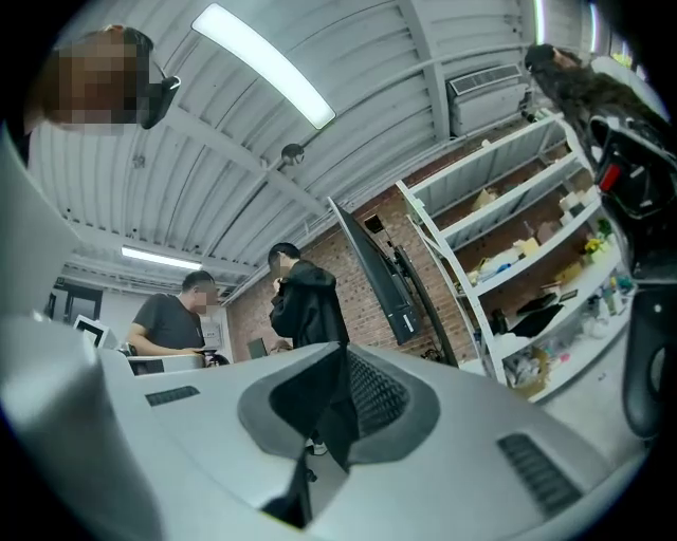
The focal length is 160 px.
<question>Is pixel (258, 278) in front of the black coat seen at (305, 301), as seen from the camera? (Y/N)</question>
<answer>N</answer>
<question>Is pixel (452, 334) in front of pixel (436, 160), as seen from the camera? (Y/N)</question>
<answer>Y</answer>
<question>Is pixel (219, 223) in front of pixel (239, 348), as seen from the camera? (Y/N)</question>
<answer>Y</answer>
